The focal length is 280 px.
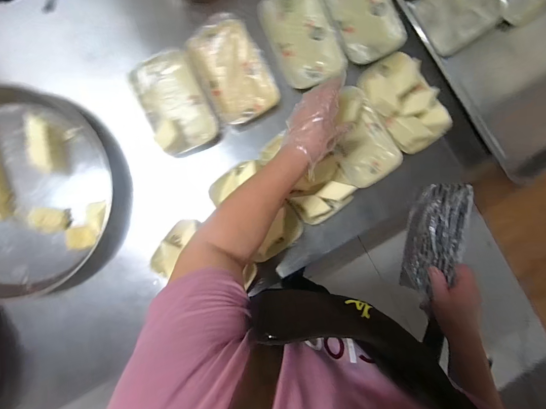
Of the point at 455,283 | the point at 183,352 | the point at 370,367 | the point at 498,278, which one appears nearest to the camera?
the point at 183,352

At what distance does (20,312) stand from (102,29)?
1.940ft

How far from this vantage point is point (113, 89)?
62.3cm

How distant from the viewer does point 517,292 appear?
1.380m

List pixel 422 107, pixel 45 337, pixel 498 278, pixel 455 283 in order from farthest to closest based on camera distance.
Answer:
pixel 498 278 > pixel 45 337 > pixel 422 107 > pixel 455 283

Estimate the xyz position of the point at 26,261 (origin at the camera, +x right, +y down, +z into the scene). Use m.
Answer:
(-0.500, 0.116, 0.600)

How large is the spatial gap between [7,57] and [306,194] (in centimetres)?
65.5

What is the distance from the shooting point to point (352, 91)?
0.543 m

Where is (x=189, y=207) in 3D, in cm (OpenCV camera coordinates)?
(-19.3, 0.8, 66.9)

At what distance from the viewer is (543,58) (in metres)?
0.736

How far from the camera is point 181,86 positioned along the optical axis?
1.901ft

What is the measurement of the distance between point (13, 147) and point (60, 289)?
0.966 ft

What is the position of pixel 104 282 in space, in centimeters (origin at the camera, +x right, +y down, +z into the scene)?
(-33.6, 15.6, 58.3)

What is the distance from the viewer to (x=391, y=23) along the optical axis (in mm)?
572

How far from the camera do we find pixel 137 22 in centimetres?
59.4

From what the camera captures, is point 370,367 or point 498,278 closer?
point 370,367

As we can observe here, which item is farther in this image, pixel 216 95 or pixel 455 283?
pixel 216 95

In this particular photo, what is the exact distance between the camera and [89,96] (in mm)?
620

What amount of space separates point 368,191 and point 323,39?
0.326m

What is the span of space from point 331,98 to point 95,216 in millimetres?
501

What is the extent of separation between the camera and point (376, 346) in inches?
11.82

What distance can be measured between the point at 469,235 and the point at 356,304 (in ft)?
4.962
